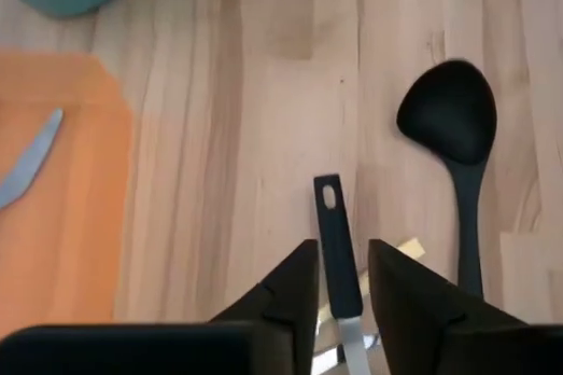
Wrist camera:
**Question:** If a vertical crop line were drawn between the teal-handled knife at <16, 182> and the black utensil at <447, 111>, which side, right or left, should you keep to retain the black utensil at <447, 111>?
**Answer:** Right.

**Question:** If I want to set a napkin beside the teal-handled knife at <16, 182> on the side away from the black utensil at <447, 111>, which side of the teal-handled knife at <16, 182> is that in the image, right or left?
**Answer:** Left.

